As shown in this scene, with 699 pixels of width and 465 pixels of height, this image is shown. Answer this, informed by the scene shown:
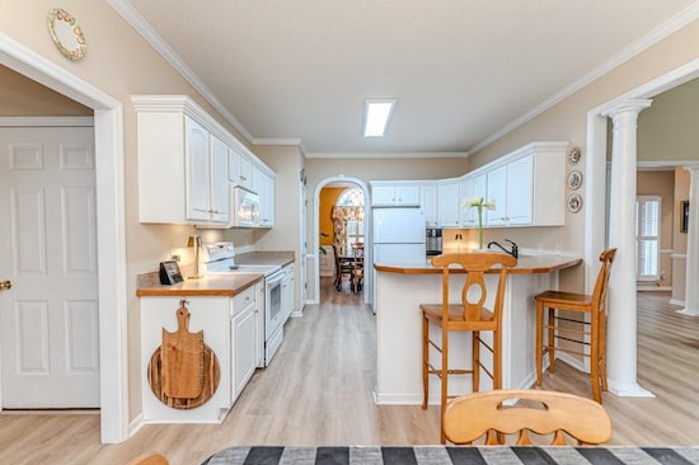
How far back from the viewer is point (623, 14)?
8.59ft

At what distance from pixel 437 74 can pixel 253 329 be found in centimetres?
282

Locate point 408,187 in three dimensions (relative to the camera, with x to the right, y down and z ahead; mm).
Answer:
(1005, -771, 6504)

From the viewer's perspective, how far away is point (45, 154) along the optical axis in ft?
8.45

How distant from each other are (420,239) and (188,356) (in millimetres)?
4394

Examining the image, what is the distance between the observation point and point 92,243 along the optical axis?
2594 mm

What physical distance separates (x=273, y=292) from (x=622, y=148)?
351cm

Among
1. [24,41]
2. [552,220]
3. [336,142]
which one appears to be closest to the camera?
[24,41]

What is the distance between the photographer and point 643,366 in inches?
145

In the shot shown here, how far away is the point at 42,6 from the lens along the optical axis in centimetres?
174

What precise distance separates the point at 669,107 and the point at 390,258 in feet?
13.7

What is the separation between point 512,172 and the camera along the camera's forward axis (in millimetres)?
4466

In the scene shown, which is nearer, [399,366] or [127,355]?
[127,355]

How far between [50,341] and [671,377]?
513cm

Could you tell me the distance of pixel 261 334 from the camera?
3480mm

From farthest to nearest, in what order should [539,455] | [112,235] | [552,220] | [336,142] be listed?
[336,142] > [552,220] > [112,235] > [539,455]

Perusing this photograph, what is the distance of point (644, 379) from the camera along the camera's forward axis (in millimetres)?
3390

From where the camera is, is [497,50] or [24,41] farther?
[497,50]

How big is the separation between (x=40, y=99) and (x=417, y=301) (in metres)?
3.11

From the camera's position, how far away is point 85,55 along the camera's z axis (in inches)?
79.7

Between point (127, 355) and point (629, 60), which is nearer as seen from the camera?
point (127, 355)

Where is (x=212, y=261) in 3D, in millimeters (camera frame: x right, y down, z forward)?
(-1381, 290, 3681)

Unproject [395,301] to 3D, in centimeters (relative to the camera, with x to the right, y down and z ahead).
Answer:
(36, 54, 290)
